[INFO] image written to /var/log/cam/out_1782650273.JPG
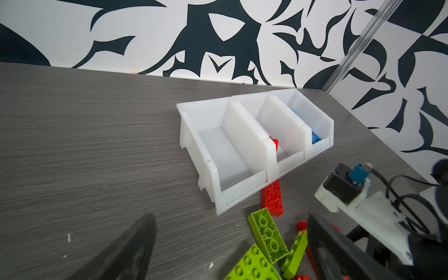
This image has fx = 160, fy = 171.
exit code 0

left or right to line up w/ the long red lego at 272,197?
Right
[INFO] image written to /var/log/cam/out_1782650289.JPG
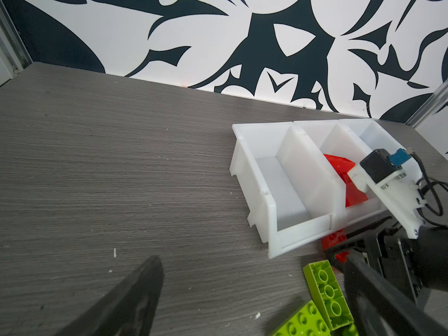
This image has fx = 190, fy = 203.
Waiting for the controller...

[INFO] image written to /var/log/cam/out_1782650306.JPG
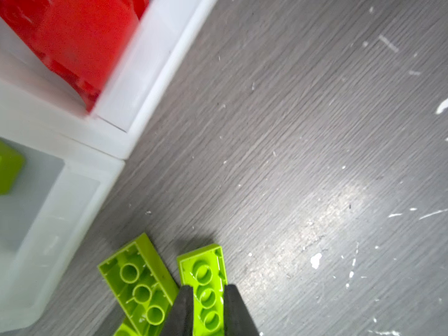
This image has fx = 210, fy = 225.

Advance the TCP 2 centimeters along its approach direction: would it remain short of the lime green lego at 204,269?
Yes
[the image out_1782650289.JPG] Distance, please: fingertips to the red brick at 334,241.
Around 22.5 centimeters
